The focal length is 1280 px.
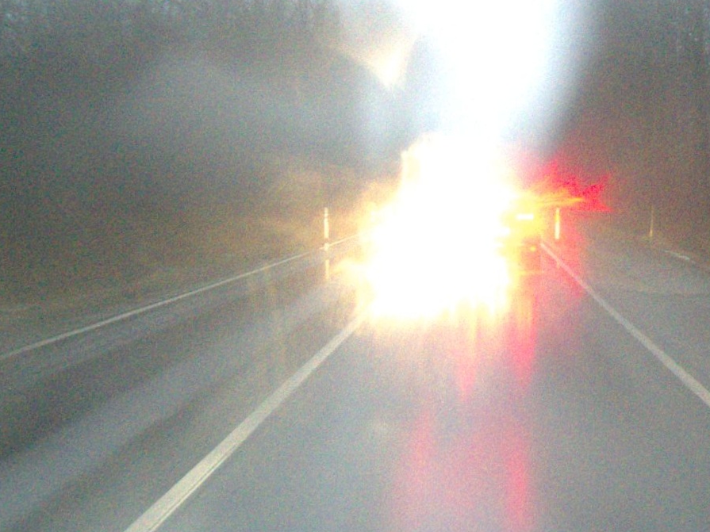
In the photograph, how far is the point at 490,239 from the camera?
23.8 m

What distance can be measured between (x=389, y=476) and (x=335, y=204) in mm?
38939

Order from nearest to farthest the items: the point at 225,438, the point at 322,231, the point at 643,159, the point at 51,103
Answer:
the point at 225,438 < the point at 51,103 < the point at 322,231 < the point at 643,159

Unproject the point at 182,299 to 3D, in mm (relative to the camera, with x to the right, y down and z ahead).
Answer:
(-2732, 500, 21200)

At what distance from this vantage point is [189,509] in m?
6.60

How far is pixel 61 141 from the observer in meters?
31.6

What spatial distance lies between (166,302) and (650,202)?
147 feet

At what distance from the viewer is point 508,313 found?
23899mm

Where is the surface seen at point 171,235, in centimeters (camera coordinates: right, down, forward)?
(-629, -103, 4556)

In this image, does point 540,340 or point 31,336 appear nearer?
point 31,336

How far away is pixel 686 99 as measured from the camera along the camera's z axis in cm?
5271

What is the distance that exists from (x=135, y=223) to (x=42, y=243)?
780 centimetres

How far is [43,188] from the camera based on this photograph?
34.8 m

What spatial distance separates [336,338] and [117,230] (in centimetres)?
2184

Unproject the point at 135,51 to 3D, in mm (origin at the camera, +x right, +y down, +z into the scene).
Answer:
(-7489, -7030, 45066)

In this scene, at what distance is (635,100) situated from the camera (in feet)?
198

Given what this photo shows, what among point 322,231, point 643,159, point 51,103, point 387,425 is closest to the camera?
point 387,425

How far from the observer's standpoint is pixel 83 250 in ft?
106

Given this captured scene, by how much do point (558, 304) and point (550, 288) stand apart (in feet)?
1.06

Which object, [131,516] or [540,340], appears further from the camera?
[540,340]

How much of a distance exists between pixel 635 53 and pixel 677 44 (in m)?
7.85

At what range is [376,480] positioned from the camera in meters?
7.11

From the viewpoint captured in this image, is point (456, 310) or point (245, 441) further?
point (456, 310)
